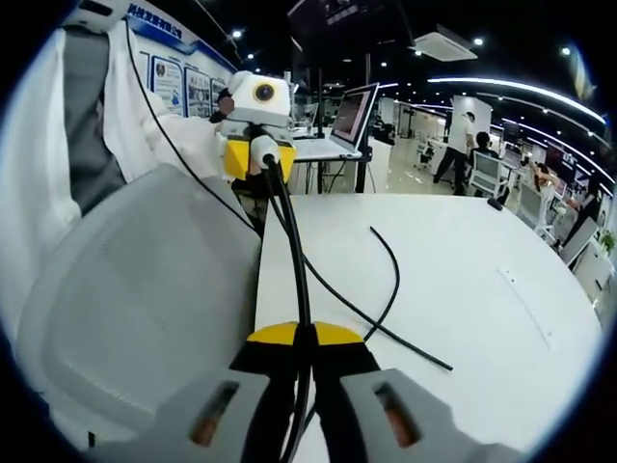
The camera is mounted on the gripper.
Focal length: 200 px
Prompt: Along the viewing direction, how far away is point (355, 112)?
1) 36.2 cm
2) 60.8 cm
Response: 2

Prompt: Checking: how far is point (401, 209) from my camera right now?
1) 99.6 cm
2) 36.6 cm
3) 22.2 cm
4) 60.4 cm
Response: 4

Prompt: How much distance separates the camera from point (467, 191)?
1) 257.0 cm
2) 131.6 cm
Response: 1

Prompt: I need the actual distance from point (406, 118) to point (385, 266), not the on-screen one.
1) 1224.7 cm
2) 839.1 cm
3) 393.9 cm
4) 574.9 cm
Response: 4

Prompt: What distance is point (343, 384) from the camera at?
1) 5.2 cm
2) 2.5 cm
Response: 1

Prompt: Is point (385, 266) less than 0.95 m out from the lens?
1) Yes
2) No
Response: 1

